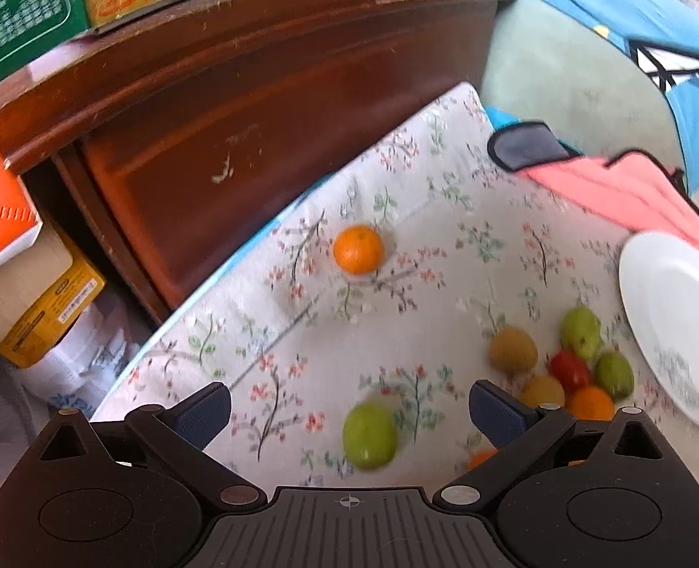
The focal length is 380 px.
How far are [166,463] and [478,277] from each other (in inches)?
9.09

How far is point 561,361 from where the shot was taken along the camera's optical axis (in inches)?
7.93

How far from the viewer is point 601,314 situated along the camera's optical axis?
9.30 inches

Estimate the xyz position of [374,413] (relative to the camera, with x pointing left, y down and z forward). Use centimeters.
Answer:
(-1.3, 6.4, 18.0)

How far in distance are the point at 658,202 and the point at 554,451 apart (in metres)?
0.364

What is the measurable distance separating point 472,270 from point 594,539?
22.9 centimetres

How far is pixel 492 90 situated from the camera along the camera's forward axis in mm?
431

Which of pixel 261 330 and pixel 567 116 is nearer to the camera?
pixel 261 330

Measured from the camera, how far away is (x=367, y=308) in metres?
0.240

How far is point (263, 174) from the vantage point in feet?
0.738

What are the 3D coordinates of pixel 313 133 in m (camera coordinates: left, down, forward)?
(0.024, -0.100, 0.237)

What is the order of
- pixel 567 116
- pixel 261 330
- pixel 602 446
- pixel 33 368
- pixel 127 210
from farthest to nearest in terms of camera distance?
pixel 567 116 → pixel 33 368 → pixel 261 330 → pixel 127 210 → pixel 602 446

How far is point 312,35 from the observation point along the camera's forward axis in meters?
0.181

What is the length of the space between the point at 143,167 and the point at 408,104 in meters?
0.237

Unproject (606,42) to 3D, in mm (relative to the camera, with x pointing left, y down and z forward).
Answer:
(-286, -274, 283)

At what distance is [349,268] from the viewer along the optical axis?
0.804ft

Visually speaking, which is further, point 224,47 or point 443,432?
point 443,432

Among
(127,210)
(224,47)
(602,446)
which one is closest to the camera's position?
(602,446)

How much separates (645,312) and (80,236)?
49.0 centimetres

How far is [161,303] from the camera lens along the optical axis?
225mm

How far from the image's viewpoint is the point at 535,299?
0.798ft

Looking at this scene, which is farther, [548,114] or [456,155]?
[548,114]

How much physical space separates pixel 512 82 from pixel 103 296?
549 mm
